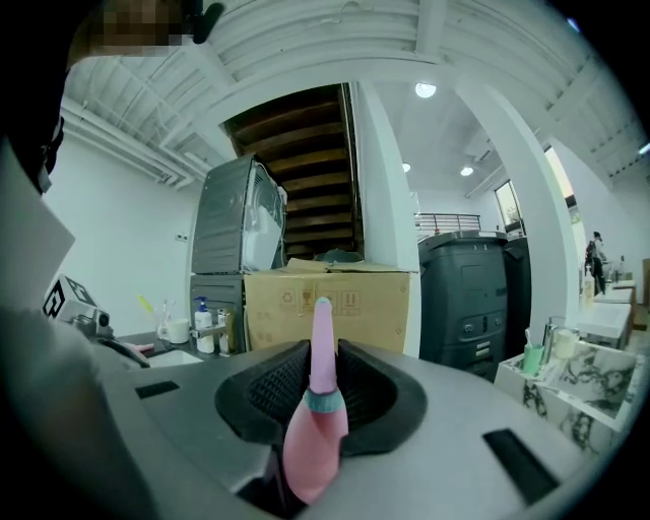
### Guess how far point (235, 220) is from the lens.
Approximately 83.5 centimeters.

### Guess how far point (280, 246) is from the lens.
Approximately 118.9 centimeters.

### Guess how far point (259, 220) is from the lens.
Approximately 95.4 centimeters.

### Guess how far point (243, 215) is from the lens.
Approximately 83.6 centimeters.

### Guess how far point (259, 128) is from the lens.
Approximately 122.5 centimeters.

